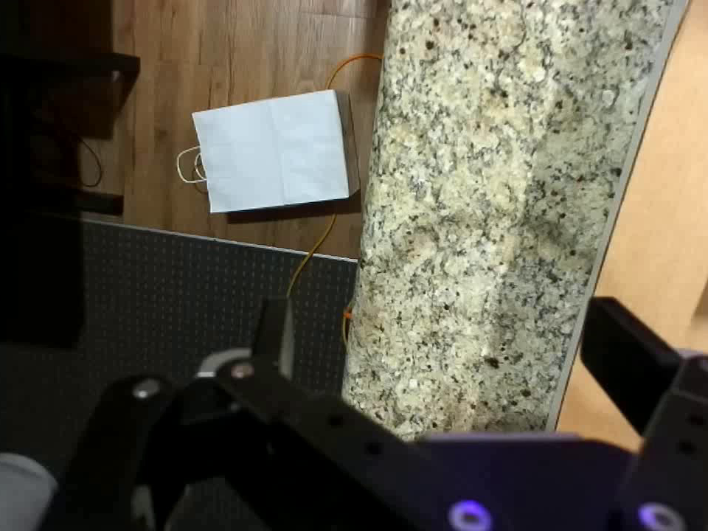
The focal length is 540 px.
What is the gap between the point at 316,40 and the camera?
121.2cm

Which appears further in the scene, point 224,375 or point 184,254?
point 184,254

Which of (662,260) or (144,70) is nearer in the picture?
(662,260)

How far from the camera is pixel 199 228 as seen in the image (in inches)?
53.95

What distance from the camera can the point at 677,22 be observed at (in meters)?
0.396

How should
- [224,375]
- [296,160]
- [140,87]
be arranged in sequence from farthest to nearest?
[140,87], [296,160], [224,375]

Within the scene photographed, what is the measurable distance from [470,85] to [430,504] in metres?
0.404

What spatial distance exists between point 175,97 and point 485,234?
1060 mm

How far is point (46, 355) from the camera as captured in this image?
5.030ft

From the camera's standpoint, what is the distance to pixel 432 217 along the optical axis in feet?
1.506

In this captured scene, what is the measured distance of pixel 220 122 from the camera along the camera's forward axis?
117.5cm

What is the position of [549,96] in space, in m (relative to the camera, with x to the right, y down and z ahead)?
(0.151, -0.131, 0.422)

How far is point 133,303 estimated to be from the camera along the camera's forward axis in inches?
56.91

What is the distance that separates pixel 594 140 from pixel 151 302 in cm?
126.0

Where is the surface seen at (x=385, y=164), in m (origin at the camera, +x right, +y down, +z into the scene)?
(0.026, -0.084, 0.453)

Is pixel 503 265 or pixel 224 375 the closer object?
pixel 224 375

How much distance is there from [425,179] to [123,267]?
1.181 metres

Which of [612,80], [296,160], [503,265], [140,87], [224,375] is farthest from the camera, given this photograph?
[140,87]

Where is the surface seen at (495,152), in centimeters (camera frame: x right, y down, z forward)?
(11.3, -9.1, 43.9)

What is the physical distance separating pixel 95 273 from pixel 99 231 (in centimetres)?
11.8

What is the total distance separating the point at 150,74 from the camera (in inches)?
50.44

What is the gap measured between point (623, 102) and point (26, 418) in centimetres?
178.4

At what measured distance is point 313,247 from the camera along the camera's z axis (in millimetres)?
1340
